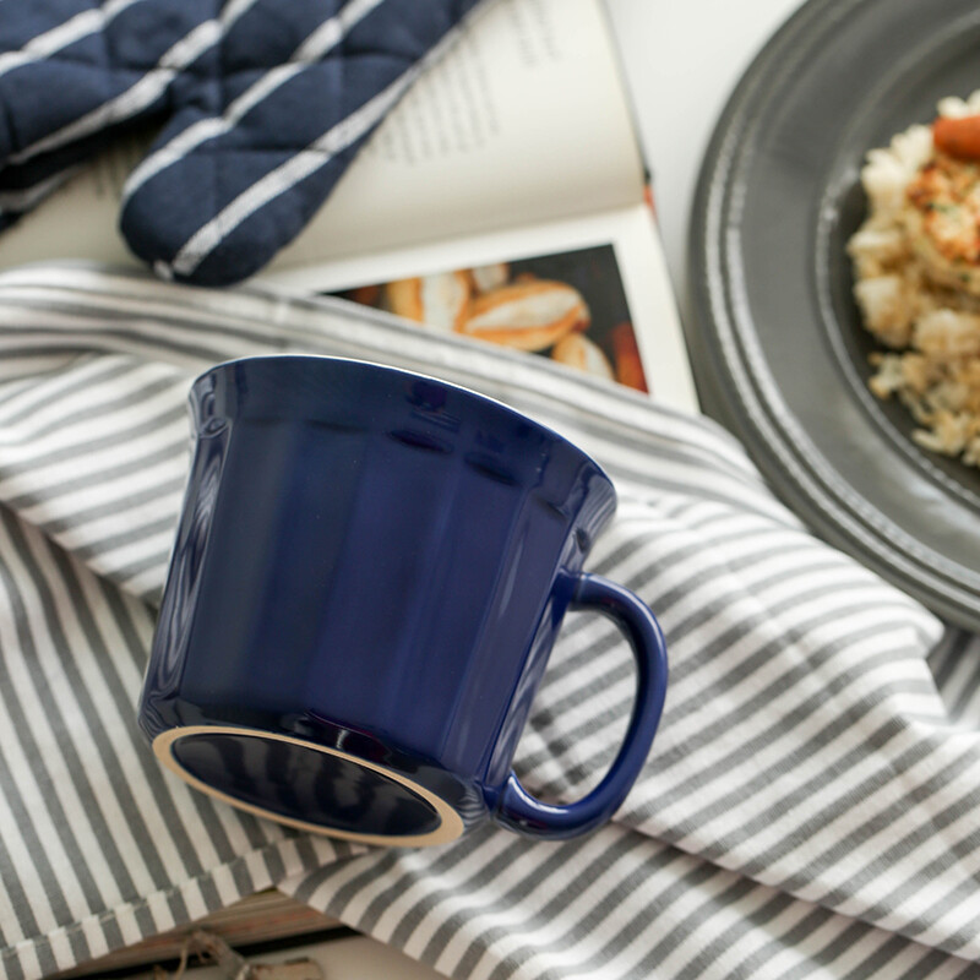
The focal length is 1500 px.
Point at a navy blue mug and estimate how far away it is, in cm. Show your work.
Pixel: (379, 605)
Edge pixels: (254, 359), (515, 829)
Span in pixels = √((515 − 254)² + (829 − 359)²) = 538 px
Physical span ≈ 13.4 cm
Depth = focal length × physical span / span in pixels = 1500 × 13.4 / 538 = 37.4 cm
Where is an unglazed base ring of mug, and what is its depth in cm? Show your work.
Pixel: (408, 840)
Edge pixels: (153, 742), (462, 831)
Span in pixels = √((462 − 153)² + (831 − 742)²) = 322 px
Physical span ≈ 8.6 cm
Depth = focal length × physical span / span in pixels = 1500 × 8.6 / 322 = 40.1 cm
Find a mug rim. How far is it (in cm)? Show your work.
Pixel: (423, 377)
Edge pixels: (206, 370), (610, 477)
Span in pixels = √((610 − 206)² + (477 − 370)²) = 418 px
Physical span ≈ 10.3 cm
Depth = focal length × physical span / span in pixels = 1500 × 10.3 / 418 = 37.0 cm
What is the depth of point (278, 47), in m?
0.475
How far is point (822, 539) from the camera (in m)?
0.474
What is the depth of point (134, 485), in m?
0.453
